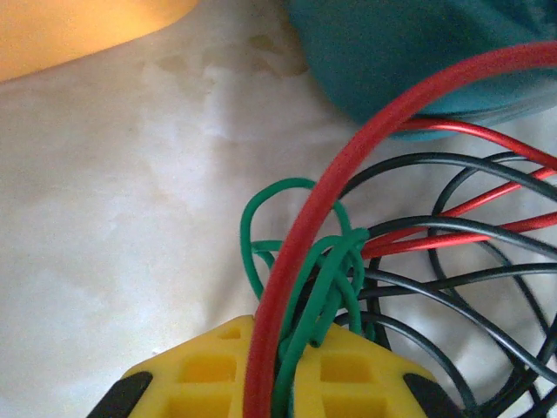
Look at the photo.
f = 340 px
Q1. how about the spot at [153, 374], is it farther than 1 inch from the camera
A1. Yes.

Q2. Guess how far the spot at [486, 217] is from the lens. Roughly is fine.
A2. Its depth is about 14 centimeters.

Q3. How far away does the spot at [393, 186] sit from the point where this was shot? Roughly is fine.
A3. Roughly 13 centimeters.

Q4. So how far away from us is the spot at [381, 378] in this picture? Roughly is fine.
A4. About 6 centimeters from the camera.

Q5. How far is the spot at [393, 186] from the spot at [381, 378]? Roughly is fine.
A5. My estimate is 9 centimeters.

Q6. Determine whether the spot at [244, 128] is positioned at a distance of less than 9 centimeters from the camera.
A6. No.

